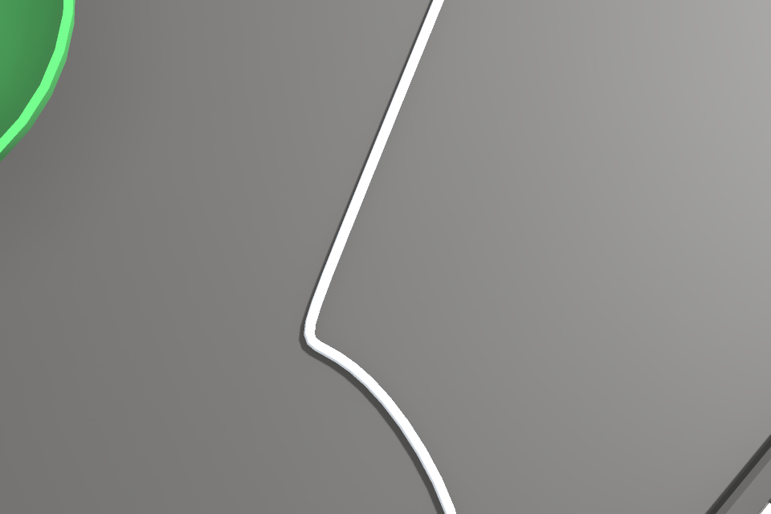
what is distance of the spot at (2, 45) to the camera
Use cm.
45.8
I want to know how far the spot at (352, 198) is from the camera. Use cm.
44.8
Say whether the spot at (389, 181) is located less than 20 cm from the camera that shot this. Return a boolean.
False
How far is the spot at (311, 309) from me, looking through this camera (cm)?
44.0
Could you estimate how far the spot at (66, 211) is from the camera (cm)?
45.0
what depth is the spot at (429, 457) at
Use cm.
43.0
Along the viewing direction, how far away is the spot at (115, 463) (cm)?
43.3
